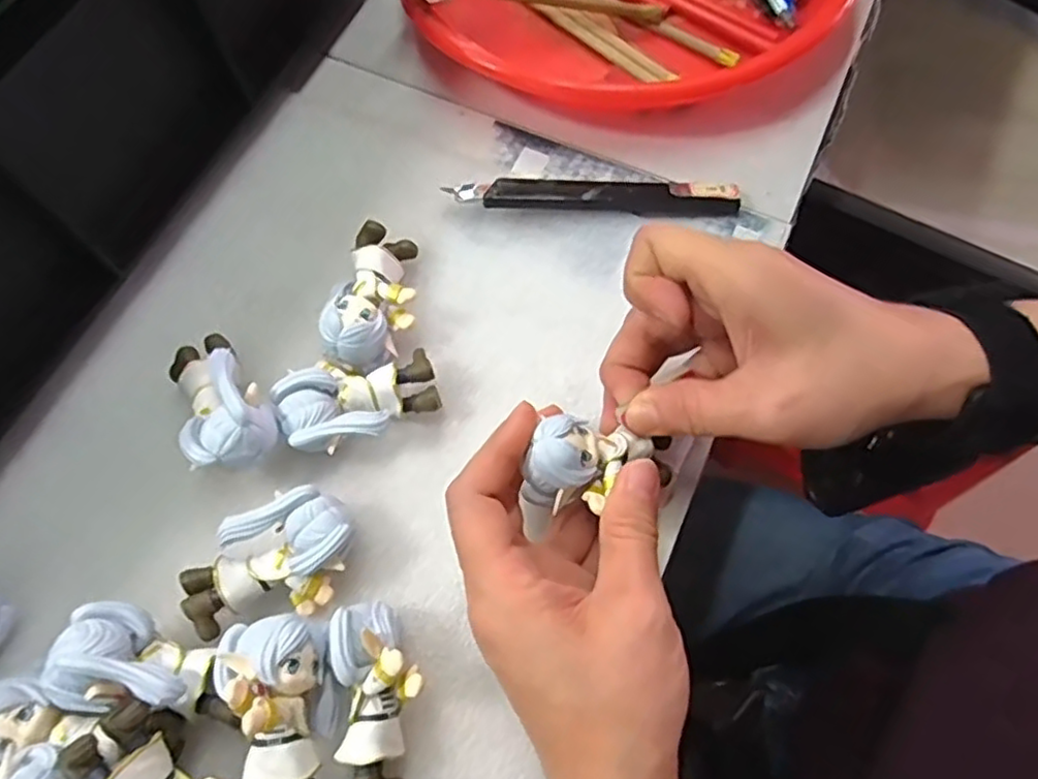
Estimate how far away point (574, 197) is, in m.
0.322
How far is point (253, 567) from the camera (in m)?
0.241
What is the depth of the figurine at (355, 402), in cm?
27.9
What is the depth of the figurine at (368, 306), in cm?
29.6
